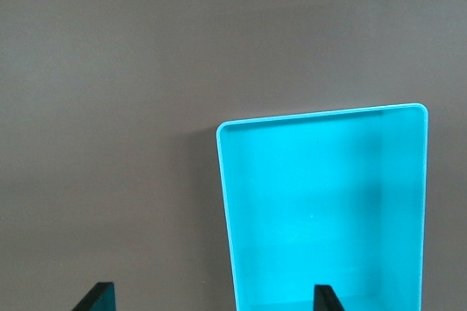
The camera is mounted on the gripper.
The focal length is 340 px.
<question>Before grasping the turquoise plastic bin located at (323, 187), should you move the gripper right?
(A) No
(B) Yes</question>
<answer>(B)</answer>
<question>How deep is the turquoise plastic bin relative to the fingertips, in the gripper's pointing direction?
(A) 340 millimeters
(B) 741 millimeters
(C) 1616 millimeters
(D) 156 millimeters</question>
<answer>(A)</answer>
